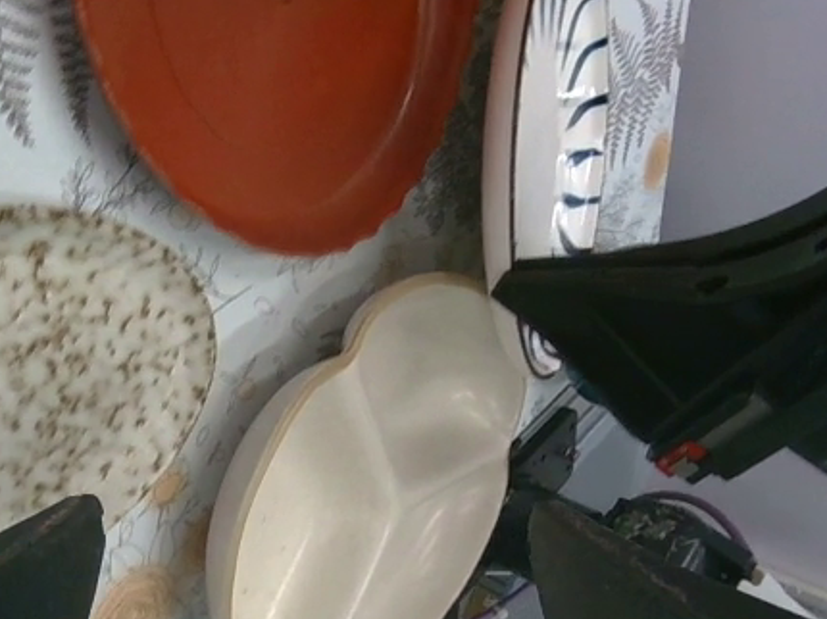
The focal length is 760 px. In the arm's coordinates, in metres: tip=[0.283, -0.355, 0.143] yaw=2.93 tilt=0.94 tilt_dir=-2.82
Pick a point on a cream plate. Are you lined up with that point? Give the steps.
Cream plate: at (364, 485)
Spot straight below the gripper: (16, 371)
Offset right in the image ≈ 0.133 m
Offset up in the image ≈ -0.088 m
Image right, in the arm's axes = (cos(yaw), sin(yaw)) = (cos(2.93), sin(2.93)) = (-0.978, 0.210)
Image up, in the arm's axes = (-sin(yaw), cos(yaw)) = (-0.210, -0.978)
Move = offset right · image right + offset up · image up = 0.133 · (-0.978, 0.210) + (-0.088) · (-0.210, -0.978) = (-0.112, 0.114) m
New position = tip + move = (0.283, -0.355) + (-0.112, 0.114) = (0.171, -0.241) m
Length of the move = √((-0.112)² + 0.114²) = 0.160 m
Lined up (within 0.02 m)? 0.160 ≥ 0.02, so no
